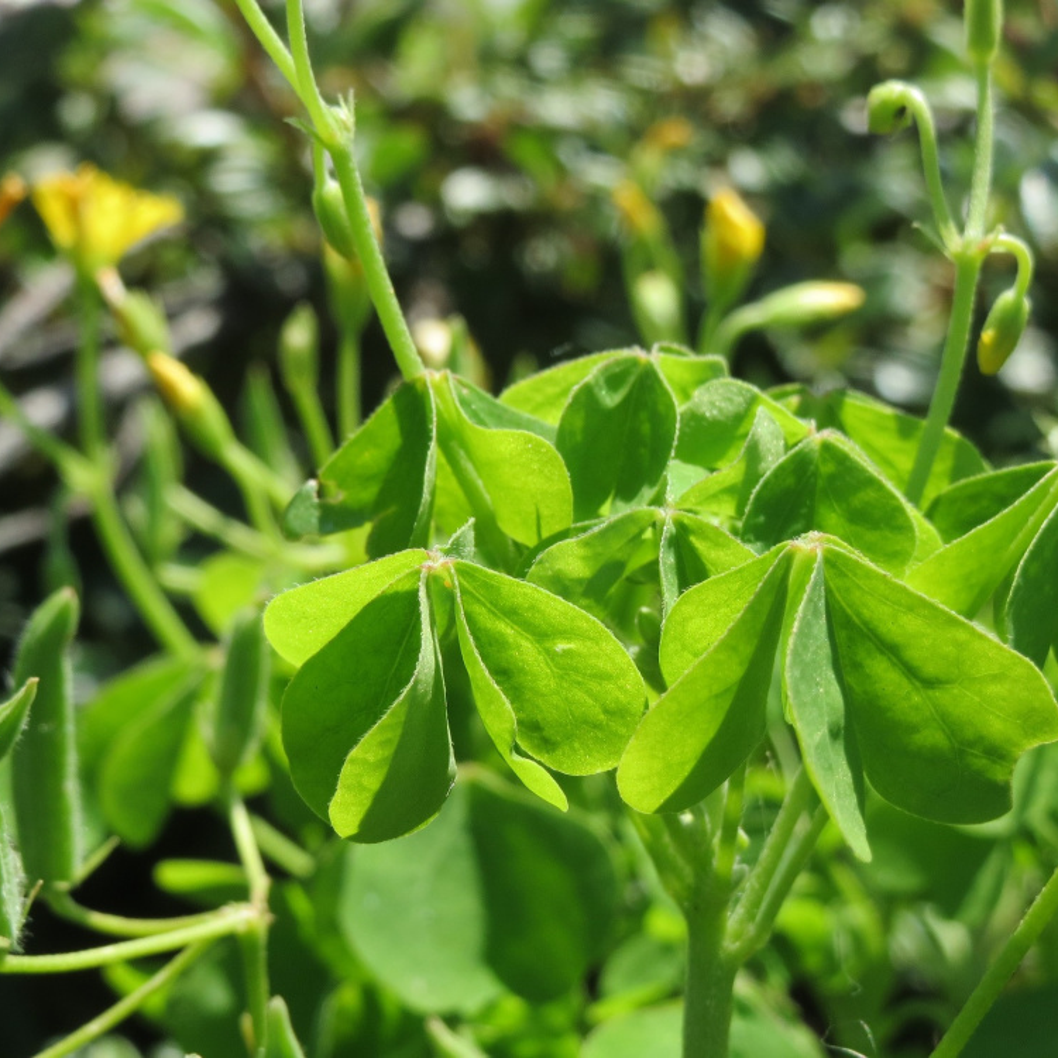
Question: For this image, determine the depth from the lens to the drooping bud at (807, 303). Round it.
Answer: 5 in

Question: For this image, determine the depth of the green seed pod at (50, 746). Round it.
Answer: 4 in

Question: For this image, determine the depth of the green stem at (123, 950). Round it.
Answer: 4 in

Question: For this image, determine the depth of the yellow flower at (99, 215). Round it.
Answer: 5 in

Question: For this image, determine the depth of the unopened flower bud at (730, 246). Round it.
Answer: 5 in

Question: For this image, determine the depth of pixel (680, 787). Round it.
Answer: 3 in

